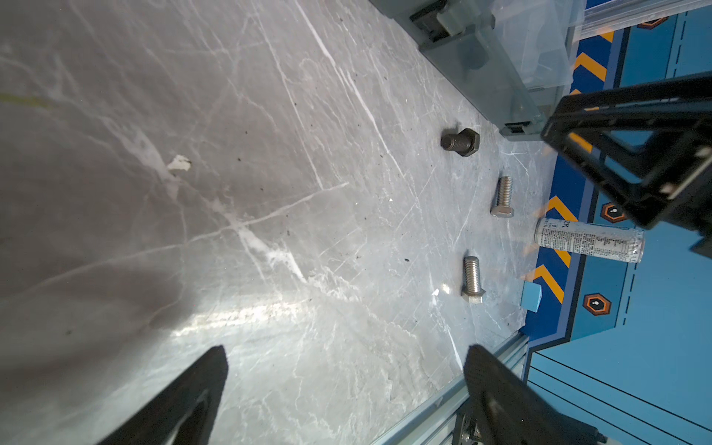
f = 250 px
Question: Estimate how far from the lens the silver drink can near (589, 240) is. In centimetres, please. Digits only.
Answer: 45.9

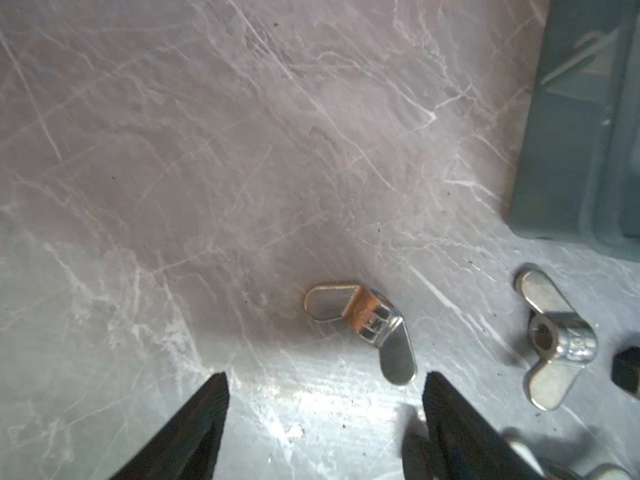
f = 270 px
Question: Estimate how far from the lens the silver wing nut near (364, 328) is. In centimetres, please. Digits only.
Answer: 11.2

